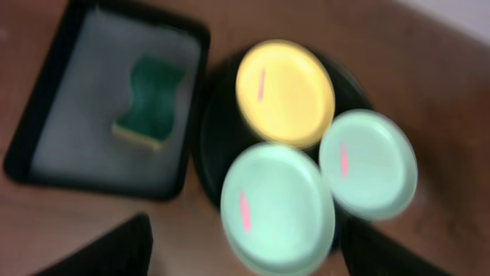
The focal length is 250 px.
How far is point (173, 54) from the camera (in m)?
0.388
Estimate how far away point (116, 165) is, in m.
0.324
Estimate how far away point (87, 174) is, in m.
0.311
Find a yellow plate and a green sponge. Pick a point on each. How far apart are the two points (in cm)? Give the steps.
Yellow plate: at (285, 89), depth ≈ 43.9 cm
Green sponge: at (145, 125), depth ≈ 32.1 cm
Gap in the image plane ≈ 21.0 cm
Depth gap = 43.9 − 32.1 = 11.8 cm
Distance = √(gap in the image plane² + depth gap²) = √(21.0² + 11.8²) = 24.1 cm
